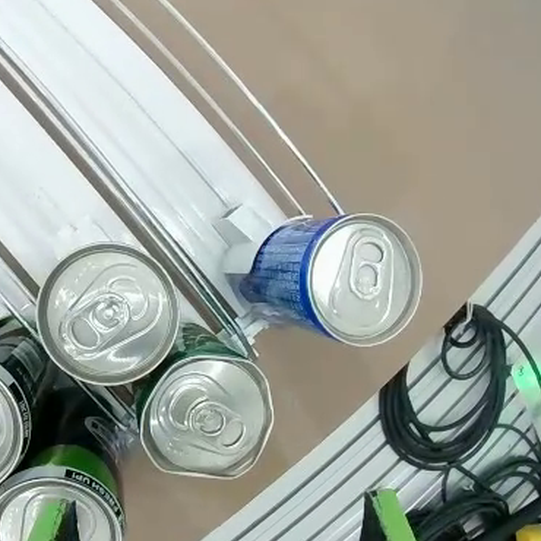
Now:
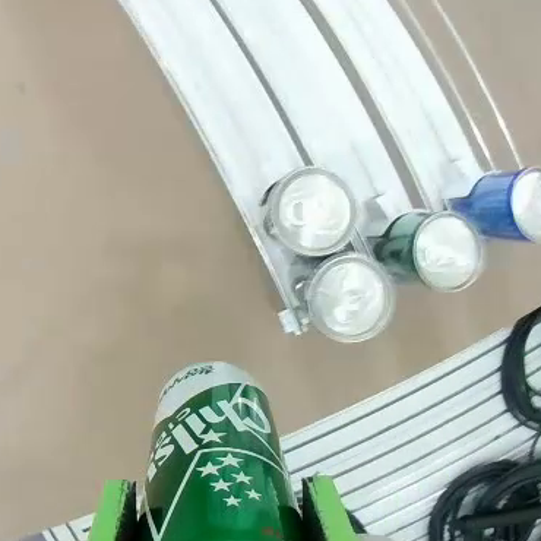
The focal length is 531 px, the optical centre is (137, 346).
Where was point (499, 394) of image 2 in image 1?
[385, 445]
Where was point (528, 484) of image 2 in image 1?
[449, 529]
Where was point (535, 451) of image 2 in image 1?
[447, 488]
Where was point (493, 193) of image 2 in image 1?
[282, 275]
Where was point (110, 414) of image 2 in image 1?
out of view
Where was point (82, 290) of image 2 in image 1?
out of view
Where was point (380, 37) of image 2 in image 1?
[93, 60]
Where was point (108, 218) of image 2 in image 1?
out of view
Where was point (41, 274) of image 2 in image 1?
out of view
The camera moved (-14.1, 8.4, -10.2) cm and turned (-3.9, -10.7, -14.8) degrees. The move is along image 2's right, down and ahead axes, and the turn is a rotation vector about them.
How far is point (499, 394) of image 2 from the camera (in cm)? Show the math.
In image 1: (385, 445)
Lens distortion: too large to triangulate
Depth ≈ 56.6 cm
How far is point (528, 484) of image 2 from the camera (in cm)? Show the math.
In image 1: (449, 529)
Lens distortion: too large to triangulate
Depth ≈ 55.4 cm
